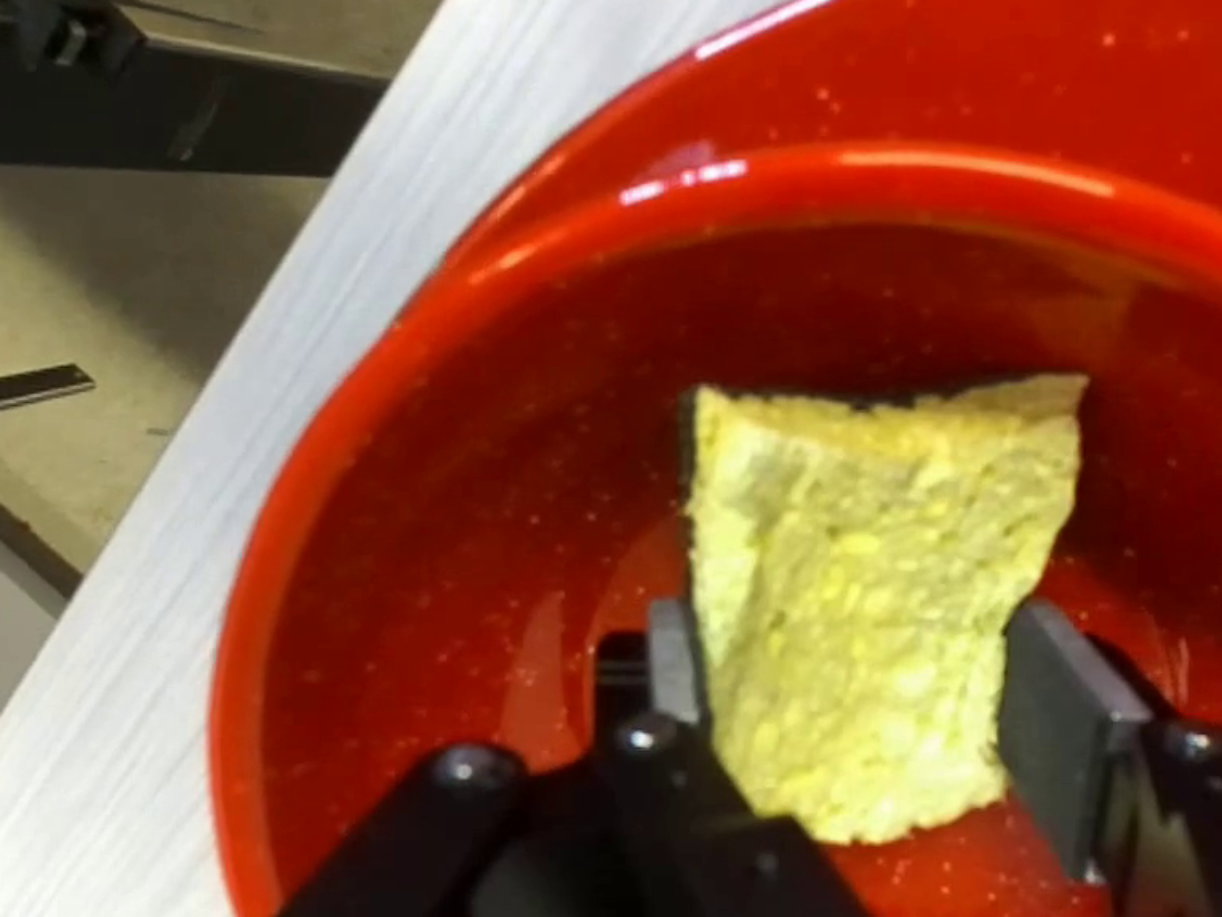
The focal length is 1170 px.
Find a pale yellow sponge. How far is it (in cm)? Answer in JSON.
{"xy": [877, 511], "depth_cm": 15.5}
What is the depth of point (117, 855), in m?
0.238
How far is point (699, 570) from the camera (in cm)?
15.7
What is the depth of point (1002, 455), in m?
0.155
